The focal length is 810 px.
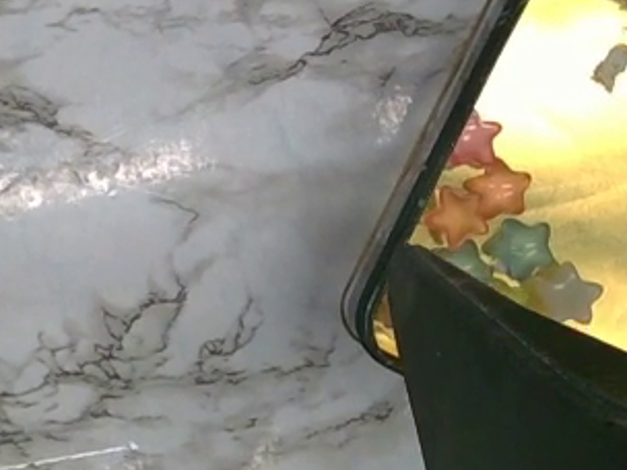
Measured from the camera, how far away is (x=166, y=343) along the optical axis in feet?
0.938

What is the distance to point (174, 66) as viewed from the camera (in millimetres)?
284

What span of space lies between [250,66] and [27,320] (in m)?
0.121

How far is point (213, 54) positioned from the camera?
11.21 inches

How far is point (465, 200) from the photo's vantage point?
285 millimetres

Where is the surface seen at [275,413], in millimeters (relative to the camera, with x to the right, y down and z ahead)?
(-14, 62, 291)

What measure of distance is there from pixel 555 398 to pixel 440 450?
0.043 metres

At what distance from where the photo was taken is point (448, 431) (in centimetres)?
12.2

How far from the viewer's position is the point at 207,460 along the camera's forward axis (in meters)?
0.289

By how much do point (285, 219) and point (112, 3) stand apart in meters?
0.100

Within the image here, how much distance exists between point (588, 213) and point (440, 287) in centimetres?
18.6

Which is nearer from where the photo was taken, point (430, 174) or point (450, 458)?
point (450, 458)

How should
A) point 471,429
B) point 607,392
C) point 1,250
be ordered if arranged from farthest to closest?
point 1,250 > point 471,429 > point 607,392

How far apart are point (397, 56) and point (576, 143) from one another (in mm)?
68

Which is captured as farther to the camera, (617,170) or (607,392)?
(617,170)

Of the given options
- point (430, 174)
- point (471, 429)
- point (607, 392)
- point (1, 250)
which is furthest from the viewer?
point (1, 250)

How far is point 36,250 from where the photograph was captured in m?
0.280

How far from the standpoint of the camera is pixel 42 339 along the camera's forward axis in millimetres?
281

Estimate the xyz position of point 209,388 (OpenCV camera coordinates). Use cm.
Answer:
(-3.7, 5.4, 28.8)

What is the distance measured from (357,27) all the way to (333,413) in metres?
0.137

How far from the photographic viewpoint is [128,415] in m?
0.285

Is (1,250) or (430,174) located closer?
(430,174)

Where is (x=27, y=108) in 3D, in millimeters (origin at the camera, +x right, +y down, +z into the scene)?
(-103, -45, 278)
